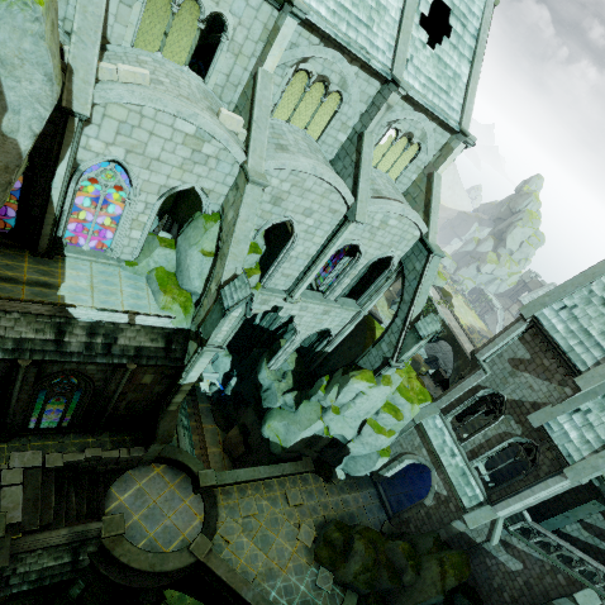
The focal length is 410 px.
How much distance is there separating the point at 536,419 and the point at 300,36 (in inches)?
864

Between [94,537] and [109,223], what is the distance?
20.6 m

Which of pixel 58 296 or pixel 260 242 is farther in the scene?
pixel 260 242

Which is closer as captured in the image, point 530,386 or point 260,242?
point 260,242

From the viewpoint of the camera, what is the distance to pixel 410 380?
27129 mm

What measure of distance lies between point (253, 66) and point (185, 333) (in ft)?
37.7

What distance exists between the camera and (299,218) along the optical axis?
1948 centimetres

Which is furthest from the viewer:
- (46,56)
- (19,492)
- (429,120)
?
(429,120)

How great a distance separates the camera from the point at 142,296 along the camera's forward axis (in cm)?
1758

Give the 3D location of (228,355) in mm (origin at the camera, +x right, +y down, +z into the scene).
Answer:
(-6648, 4888, 37405)

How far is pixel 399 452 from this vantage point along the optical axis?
27.9 m

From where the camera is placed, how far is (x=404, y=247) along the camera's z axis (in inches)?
929

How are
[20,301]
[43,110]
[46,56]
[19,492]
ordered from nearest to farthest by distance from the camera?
[46,56], [43,110], [20,301], [19,492]

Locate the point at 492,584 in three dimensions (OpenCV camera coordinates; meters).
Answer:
(11.40, 16.83, 22.78)

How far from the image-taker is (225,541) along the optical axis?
2130cm

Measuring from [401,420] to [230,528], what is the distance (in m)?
11.7

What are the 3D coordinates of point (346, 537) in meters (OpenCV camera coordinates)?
(2.68, 14.14, 23.62)

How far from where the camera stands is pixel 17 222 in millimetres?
15646

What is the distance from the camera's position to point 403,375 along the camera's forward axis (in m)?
25.0

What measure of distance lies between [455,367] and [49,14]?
174ft

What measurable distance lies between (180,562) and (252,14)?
23.4 metres

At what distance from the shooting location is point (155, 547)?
63.9 feet

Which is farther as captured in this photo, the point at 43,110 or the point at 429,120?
the point at 429,120
